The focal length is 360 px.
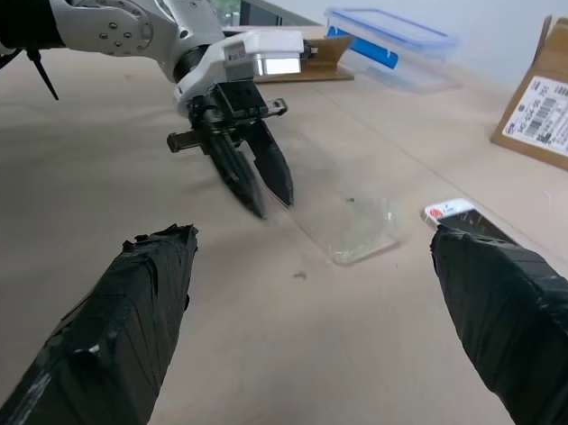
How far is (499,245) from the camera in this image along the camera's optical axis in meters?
0.08

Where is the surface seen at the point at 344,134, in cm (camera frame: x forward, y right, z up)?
(39.1, 6.7, 8.6)

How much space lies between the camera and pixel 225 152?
26.1 cm

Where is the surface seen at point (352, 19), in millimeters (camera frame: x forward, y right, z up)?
(513, 100, 281)

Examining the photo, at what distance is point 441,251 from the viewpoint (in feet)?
0.32

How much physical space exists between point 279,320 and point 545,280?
0.493 ft

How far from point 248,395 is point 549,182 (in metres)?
0.40

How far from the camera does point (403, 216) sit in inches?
11.59

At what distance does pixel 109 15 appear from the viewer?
244 mm

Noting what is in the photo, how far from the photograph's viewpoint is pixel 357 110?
0.45 meters

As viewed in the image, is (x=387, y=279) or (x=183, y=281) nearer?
(x=183, y=281)

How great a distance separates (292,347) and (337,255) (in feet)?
0.26

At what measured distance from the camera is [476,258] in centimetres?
8.0

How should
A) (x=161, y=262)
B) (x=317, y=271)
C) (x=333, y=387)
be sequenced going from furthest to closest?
1. (x=317, y=271)
2. (x=333, y=387)
3. (x=161, y=262)

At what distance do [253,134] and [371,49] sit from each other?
318 millimetres

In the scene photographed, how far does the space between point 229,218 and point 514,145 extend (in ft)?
1.23

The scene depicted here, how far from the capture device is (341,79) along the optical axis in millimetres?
530

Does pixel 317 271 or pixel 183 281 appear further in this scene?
pixel 317 271

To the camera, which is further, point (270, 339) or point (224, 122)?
point (224, 122)

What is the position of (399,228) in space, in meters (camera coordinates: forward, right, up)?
(0.281, 0.091, -0.012)

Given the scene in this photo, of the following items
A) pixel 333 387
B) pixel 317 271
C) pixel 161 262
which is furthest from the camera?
pixel 317 271

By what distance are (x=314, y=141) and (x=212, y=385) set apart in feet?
0.85

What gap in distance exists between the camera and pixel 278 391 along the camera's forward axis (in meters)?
0.17
